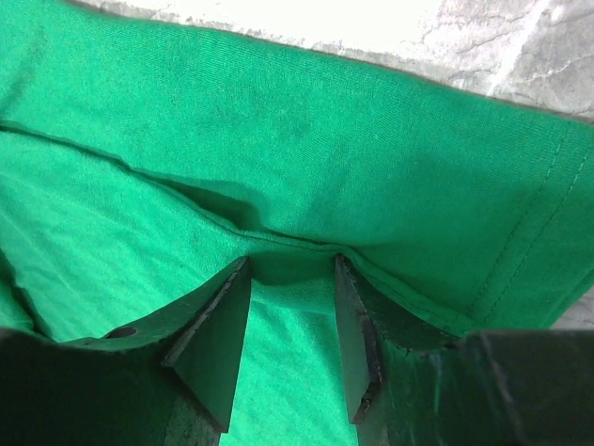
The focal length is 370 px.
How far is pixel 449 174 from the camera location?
0.11m

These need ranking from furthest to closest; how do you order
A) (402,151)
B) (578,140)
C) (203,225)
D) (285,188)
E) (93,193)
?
1. (93,193)
2. (203,225)
3. (285,188)
4. (402,151)
5. (578,140)

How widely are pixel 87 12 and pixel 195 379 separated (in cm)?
15.0

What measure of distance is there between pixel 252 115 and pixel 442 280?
89 mm

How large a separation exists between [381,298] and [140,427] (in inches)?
2.48

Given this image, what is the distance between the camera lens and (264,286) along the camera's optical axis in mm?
163

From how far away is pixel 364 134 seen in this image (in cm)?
11.8

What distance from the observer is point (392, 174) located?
11.9 cm

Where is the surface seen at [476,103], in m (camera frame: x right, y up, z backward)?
(0.050, 0.033, -0.101)

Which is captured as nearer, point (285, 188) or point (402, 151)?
point (402, 151)

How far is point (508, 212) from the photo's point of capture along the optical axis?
10.8 centimetres

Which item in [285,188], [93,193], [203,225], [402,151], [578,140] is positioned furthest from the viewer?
[93,193]

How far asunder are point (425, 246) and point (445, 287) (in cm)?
1.7

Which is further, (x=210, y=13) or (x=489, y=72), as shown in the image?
(x=210, y=13)

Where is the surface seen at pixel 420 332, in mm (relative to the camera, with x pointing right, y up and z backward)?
(25, -22, -75)

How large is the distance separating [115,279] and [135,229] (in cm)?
6.0

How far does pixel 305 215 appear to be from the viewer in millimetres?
140

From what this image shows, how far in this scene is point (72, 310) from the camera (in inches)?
11.39

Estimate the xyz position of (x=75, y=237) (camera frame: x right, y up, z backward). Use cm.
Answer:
(-13.5, -0.9, -22.7)

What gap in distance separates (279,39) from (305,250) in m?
0.08

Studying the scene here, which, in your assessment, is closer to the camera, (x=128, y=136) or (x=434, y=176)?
(x=434, y=176)

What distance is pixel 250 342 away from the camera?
0.646 ft

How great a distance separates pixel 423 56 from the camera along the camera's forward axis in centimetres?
10.4
